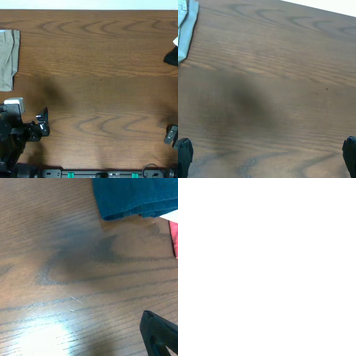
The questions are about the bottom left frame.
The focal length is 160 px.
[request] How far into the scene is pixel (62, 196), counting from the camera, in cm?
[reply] 24.2 centimetres
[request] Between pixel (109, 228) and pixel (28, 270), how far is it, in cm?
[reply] 13.1 centimetres
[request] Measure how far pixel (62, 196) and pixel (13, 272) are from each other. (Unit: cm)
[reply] 13.8 centimetres
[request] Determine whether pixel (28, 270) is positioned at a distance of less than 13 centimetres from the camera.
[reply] no
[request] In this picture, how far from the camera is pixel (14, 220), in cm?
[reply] 23.4 centimetres
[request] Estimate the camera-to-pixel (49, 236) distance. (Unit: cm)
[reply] 23.3 centimetres
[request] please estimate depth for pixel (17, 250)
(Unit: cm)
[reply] 22.8 centimetres
